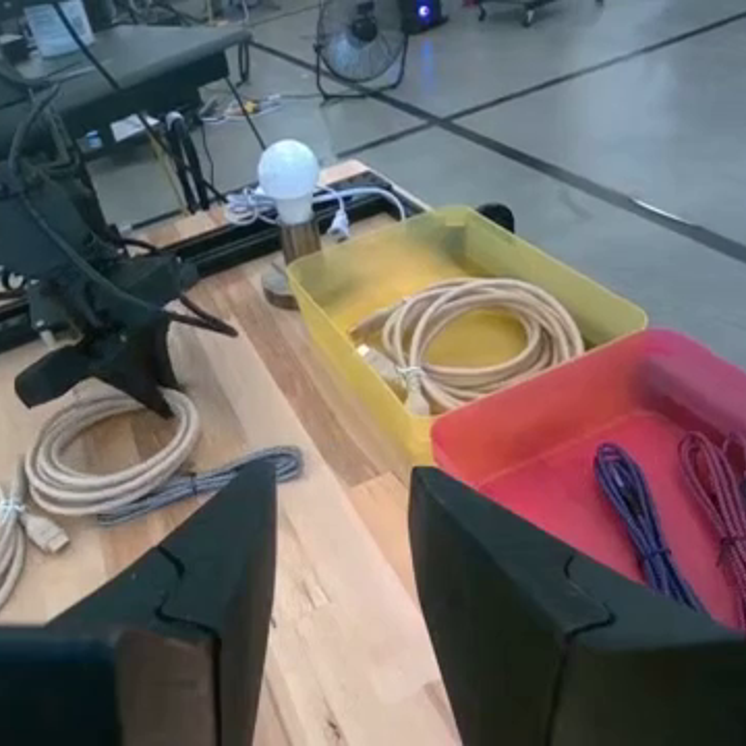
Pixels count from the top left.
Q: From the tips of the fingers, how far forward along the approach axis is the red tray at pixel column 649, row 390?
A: 33.6 centimeters
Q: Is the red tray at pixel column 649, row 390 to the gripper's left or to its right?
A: right
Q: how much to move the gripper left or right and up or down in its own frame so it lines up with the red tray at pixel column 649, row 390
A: right by 24.0 centimeters; down by 11.5 centimeters
